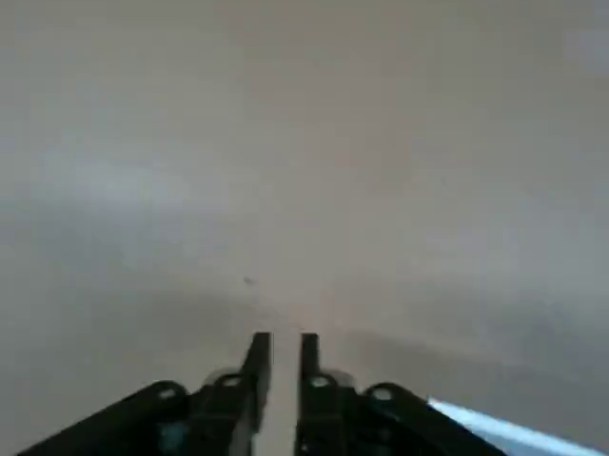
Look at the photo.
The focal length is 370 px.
How far from the camera would you say the spot at pixel <9, 204> is?
1. 26.0 centimetres
2. 14.7 centimetres
Answer: 1
What distance is the spot at pixel <481, 171> from the camera at?
1. 61.3 centimetres
2. 24.5 centimetres
3. 38.8 centimetres
4. 96.9 centimetres
Answer: 2
How far off is the spot at pixel <326, 339> from whoever took this picture?
1. 41.9 centimetres
2. 24.5 centimetres
Answer: 2
Checking: how far is the spot at pixel <527, 304> from my camera right now?
1. 23.9 centimetres
2. 40.5 centimetres
Answer: 1
Find the depth of the spot at pixel <361, 131>.
1. 25.1 centimetres
2. 11.8 centimetres
Answer: 1
Distance of the spot at pixel <44, 260> from the lens?
1. 88.1 centimetres
2. 47.5 centimetres
3. 25.6 centimetres
4. 13.8 centimetres
Answer: 3
The spot at pixel <461, 39>: more than 50 centimetres from the lens or not?
1. No
2. Yes
Answer: 1
